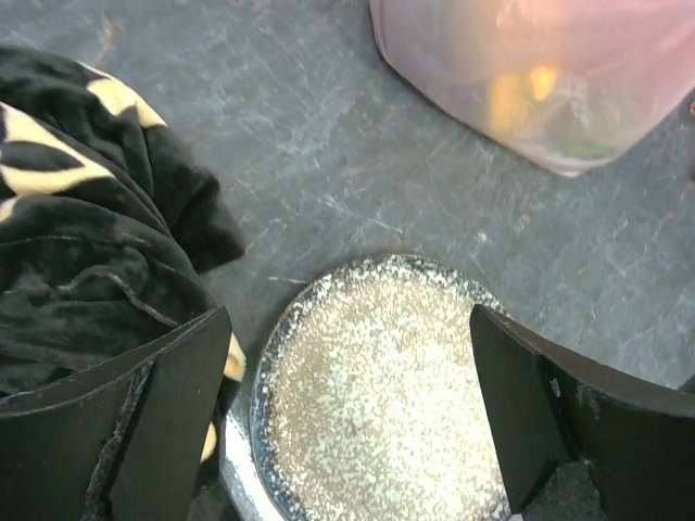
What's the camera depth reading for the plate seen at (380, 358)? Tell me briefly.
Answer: 15.7 inches or so.
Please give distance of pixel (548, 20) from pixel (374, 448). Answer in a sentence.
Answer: The distance is about 15.1 inches.
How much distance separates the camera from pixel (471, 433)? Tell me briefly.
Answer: Maybe 15.7 inches.
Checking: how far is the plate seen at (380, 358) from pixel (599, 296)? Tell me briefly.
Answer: Just about 10.4 inches.
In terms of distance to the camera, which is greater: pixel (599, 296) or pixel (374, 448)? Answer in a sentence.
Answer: It's pixel (599, 296).
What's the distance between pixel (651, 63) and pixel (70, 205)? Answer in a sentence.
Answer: It's about 18.2 inches.
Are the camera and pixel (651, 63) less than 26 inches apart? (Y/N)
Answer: Y
